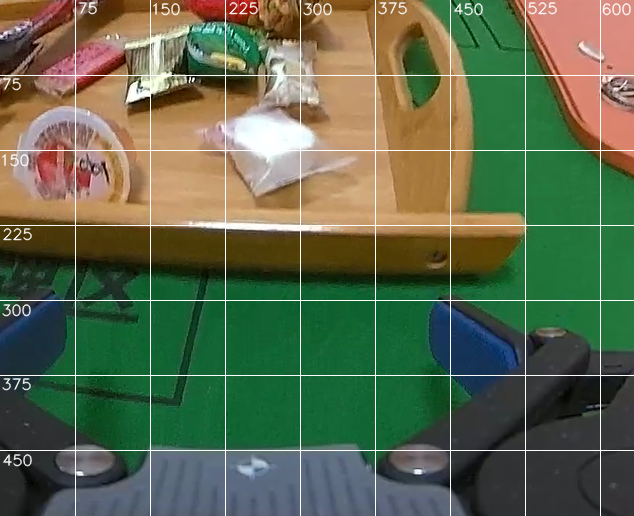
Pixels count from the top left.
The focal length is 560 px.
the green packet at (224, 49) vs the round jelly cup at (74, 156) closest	the round jelly cup
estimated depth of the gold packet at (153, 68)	11.4 inches
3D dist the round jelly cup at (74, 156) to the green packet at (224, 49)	4.7 inches
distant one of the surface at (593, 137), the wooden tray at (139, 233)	the surface at (593, 137)
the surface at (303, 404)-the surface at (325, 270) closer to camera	the surface at (303, 404)
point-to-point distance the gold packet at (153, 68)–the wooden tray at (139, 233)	5.2 inches
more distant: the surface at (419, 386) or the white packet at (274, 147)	the white packet at (274, 147)
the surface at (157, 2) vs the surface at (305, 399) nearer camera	the surface at (305, 399)
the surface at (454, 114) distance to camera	9.1 inches
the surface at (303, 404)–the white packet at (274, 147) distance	4.1 inches
